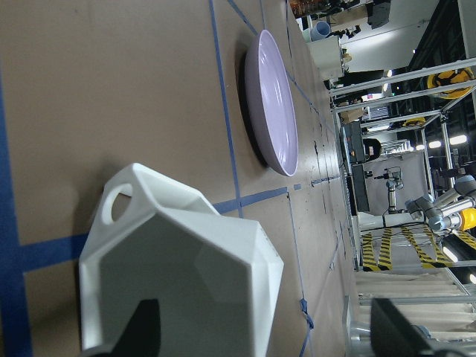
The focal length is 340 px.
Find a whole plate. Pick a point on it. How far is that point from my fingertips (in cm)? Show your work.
Where the fingertips would meet: at (266, 303), depth ≈ 16.0 cm
Whole plate: at (268, 92), depth ≈ 51.0 cm
Ahead = object depth - fingertip depth = 51.0 - 16.0 = 35.0 cm
Right of the fingertips ≈ 2.9 cm
Down from the fingertips ≈ -18.5 cm
Straight-line distance = √(ahead² + right² + down²) = √(35.0² + 2.9² + (-18.5)²) = 39.7 cm
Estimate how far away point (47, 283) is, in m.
0.133
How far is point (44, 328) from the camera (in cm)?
12.9
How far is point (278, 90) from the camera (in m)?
0.546
